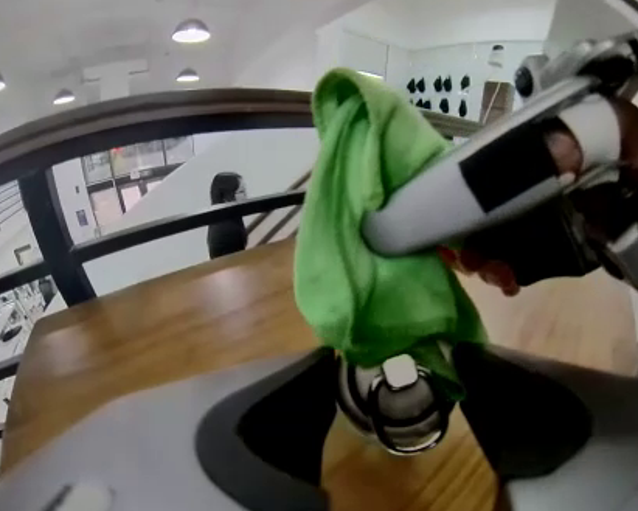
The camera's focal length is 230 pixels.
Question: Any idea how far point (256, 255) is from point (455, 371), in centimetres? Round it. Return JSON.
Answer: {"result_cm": 39}

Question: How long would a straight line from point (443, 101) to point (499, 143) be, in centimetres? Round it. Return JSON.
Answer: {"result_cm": 383}

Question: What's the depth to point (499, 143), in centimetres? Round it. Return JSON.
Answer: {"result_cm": 7}

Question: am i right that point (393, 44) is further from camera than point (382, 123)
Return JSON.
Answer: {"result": true}

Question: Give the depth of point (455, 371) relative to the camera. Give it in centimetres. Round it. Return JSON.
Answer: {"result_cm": 8}

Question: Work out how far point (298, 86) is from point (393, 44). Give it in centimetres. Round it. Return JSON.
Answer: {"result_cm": 164}

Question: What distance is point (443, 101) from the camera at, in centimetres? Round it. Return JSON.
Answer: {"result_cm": 266}

